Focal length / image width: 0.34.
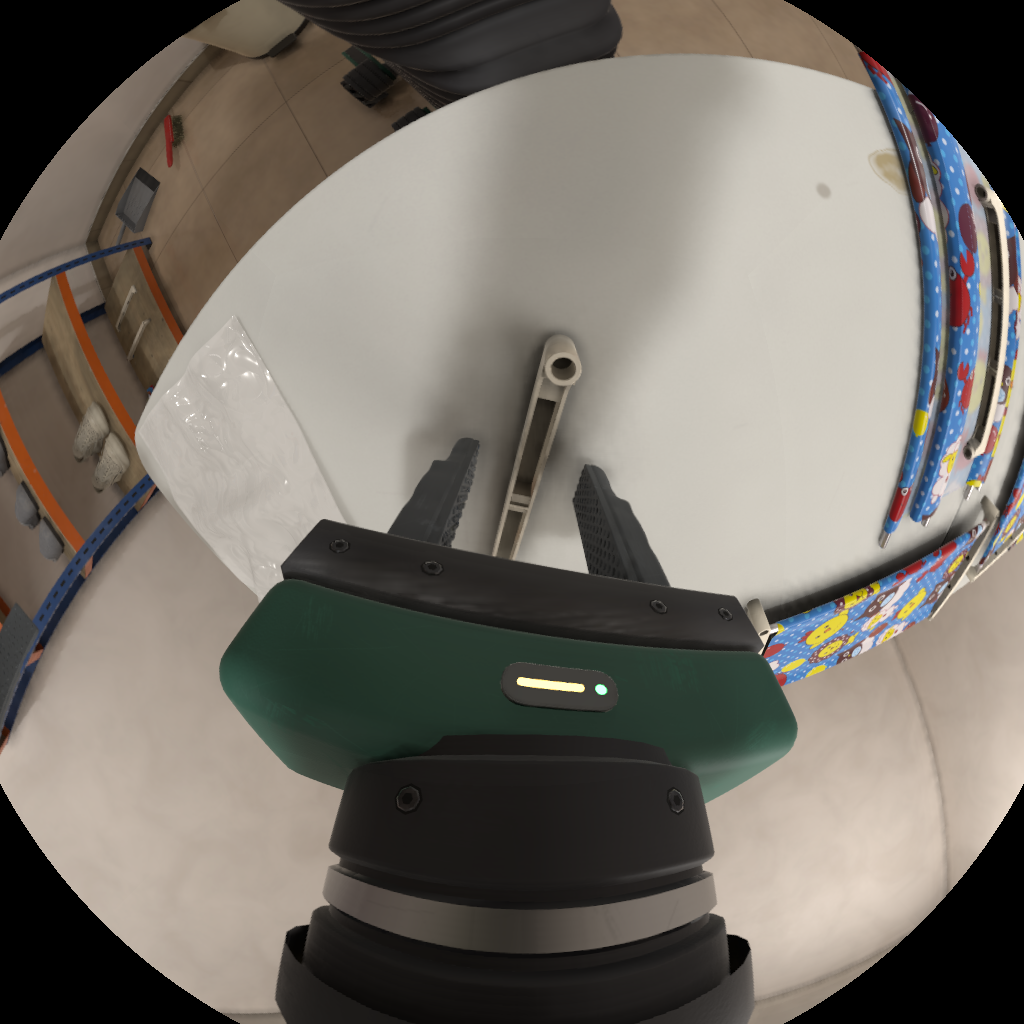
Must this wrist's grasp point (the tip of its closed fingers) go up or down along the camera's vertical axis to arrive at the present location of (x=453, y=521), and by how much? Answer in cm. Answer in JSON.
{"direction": "down", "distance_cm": 2.4}

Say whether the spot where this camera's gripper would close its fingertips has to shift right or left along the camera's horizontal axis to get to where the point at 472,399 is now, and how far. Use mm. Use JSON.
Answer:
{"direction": "left", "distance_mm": 30}

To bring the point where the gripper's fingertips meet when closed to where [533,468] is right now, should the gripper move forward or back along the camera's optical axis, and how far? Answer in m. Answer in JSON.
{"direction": "forward", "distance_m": 0.020}

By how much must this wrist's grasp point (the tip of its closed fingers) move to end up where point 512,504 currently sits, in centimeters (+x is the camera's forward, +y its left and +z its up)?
(1.9, 0.8, -1.7)

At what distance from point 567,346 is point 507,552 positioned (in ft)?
0.51

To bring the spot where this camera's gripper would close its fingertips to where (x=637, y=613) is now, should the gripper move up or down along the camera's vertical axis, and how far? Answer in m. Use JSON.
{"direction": "down", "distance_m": 0.043}

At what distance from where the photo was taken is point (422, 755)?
0.04 meters

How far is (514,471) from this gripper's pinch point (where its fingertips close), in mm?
8

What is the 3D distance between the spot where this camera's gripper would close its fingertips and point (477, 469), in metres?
0.04

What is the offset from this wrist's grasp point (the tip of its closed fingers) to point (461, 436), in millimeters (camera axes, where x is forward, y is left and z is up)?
(12, 37, 22)

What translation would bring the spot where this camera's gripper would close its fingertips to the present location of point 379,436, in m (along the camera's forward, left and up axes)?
(0.015, 0.089, 0.025)

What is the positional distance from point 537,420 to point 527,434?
0.055 feet

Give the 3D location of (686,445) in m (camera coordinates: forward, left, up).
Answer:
(0.185, -0.102, 0.039)

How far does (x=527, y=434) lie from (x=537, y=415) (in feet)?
0.06

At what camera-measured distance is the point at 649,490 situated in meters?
0.21

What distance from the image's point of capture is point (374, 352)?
0.17 meters

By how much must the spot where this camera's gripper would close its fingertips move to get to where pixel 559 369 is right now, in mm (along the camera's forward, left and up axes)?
(-38, -13, 42)

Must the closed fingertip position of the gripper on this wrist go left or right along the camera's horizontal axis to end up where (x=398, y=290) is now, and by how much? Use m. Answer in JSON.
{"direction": "left", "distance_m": 0.065}

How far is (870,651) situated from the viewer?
4.422 feet

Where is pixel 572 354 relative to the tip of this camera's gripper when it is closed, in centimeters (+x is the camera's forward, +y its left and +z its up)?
(-5.7, -1.5, 4.1)
